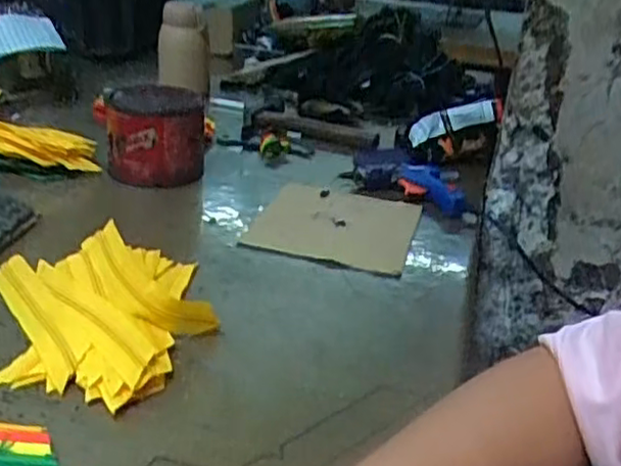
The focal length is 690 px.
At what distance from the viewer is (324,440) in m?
0.431

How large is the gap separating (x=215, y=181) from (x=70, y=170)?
15.5 cm

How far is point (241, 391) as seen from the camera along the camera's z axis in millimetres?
460

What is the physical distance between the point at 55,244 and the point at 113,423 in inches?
9.53

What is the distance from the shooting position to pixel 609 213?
68.9cm

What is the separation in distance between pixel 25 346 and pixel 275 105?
25.34 inches

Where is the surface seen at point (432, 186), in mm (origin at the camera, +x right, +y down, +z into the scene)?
(139, -53, 779)

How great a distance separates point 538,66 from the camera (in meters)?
0.664

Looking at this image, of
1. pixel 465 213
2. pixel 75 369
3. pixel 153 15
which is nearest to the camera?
pixel 75 369

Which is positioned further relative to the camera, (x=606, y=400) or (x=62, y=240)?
(x=62, y=240)

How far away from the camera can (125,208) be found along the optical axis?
75.1 centimetres

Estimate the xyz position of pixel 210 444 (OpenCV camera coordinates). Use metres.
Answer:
(-0.060, 0.128, 0.418)

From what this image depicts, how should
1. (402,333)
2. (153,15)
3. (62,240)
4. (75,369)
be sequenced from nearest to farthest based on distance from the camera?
(75,369)
(402,333)
(62,240)
(153,15)

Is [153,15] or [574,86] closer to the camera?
[574,86]

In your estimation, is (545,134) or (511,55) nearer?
(545,134)

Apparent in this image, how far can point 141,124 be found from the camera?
0.720 metres

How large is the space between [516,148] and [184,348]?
435 mm

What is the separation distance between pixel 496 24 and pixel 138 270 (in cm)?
94.7

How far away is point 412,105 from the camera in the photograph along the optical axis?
113.7 centimetres

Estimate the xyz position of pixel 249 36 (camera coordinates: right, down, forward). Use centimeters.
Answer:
(-10.7, -34.5, 121.0)

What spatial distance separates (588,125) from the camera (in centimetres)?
66.7

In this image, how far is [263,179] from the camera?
0.824 m

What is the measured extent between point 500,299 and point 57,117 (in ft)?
2.199
